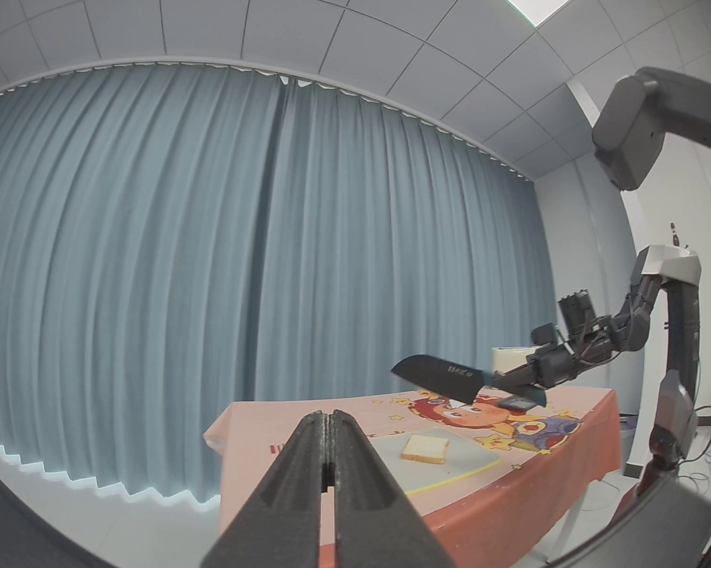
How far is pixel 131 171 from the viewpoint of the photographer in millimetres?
962

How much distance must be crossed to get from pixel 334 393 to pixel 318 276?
0.663 meters

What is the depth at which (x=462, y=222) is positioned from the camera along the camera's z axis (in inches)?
77.90

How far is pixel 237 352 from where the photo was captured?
1062 mm

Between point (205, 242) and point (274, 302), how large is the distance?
1.565 ft

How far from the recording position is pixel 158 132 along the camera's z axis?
106.2 centimetres

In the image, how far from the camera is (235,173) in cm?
123.6

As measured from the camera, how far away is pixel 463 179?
6.935 feet

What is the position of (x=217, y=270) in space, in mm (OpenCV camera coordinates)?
(-687, -71, 1108)

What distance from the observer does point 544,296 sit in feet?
7.902

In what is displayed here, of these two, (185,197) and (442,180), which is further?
(442,180)

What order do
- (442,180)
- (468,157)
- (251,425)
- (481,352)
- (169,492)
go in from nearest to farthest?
(251,425)
(169,492)
(481,352)
(442,180)
(468,157)

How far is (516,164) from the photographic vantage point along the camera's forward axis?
2.587 metres

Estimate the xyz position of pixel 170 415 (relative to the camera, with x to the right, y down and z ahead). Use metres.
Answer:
(-0.883, 0.653, 0.898)

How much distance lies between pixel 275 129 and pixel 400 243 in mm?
1138

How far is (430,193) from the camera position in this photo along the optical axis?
6.160 feet

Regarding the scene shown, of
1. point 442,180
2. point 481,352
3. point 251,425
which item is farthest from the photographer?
point 442,180

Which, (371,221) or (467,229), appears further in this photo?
(467,229)

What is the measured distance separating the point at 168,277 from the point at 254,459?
1052 millimetres

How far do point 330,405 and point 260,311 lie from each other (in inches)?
25.08

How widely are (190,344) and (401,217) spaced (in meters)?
1.516

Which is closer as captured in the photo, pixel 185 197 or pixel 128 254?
pixel 128 254

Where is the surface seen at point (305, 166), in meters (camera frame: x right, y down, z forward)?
(-0.298, -0.737, 1.433)
